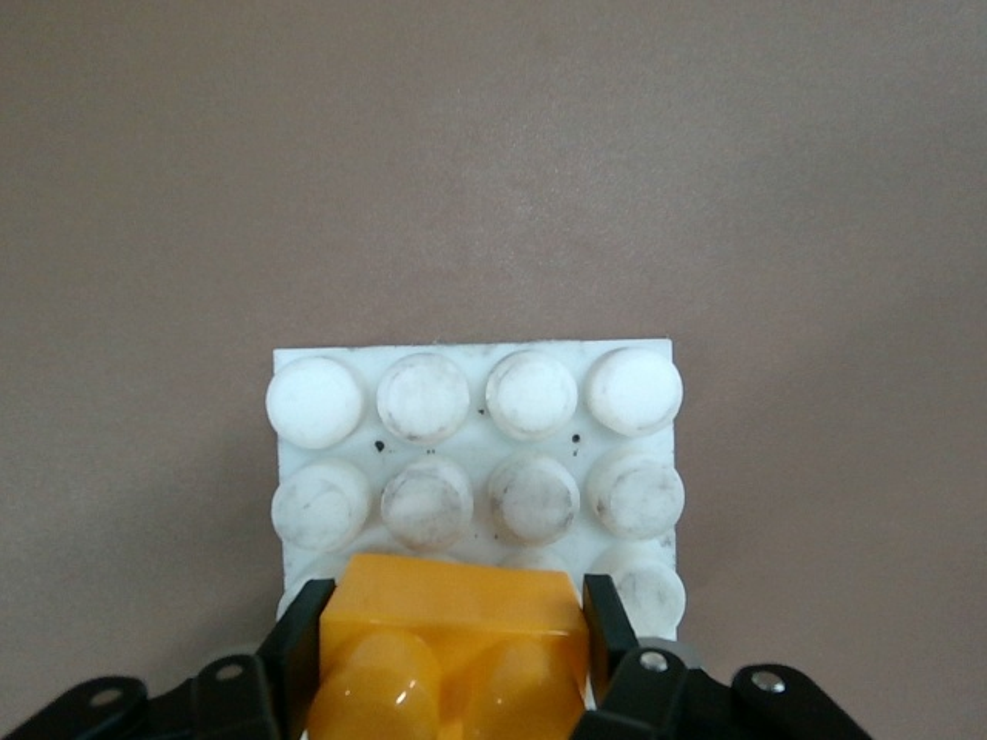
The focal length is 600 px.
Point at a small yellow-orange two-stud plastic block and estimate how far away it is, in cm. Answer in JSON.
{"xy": [437, 651], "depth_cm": 13.5}
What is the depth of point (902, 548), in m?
0.207
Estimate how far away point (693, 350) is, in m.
0.201
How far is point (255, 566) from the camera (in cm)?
19.4
